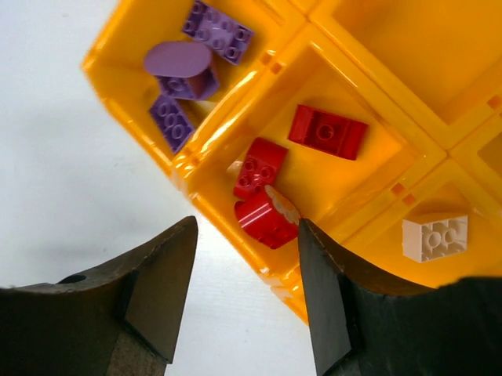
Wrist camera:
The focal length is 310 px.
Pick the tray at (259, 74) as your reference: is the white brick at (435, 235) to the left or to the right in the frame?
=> right
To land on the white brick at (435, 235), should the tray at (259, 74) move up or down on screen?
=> down
